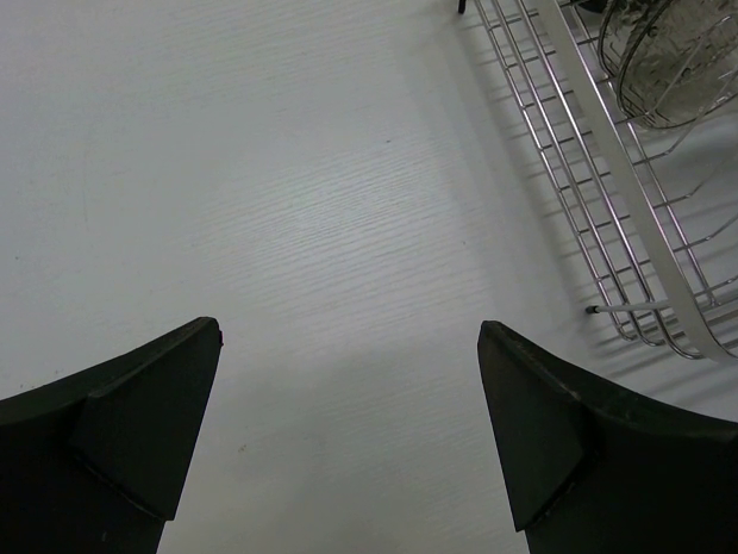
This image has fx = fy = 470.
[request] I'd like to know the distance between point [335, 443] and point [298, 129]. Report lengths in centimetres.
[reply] 20.6 cm.
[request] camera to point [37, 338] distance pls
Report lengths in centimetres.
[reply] 28.3 cm.
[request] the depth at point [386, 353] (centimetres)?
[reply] 29.4 cm.
